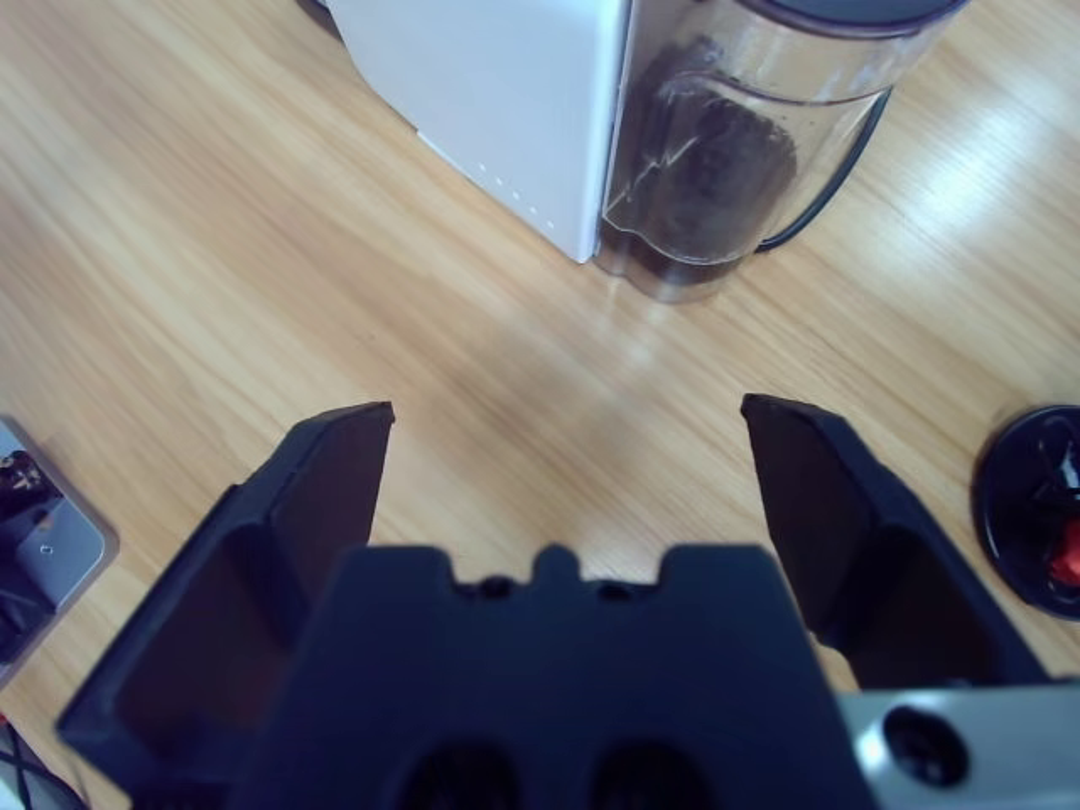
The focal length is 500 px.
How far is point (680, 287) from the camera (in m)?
0.26
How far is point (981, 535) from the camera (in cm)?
25.6
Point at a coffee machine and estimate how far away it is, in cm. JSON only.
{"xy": [490, 83], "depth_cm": 19.5}
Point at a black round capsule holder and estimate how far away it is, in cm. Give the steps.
Pixel: (1031, 508)
Opposite edges: (1025, 412), (1025, 601)
Size in pixels = 601 - 412 = 189 px
True size ≈ 9.7 cm
Distance from the camera = focal length * true size / size in pixels = 500 * 9.7 / 189 = 25.7 cm
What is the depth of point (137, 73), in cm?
29.5
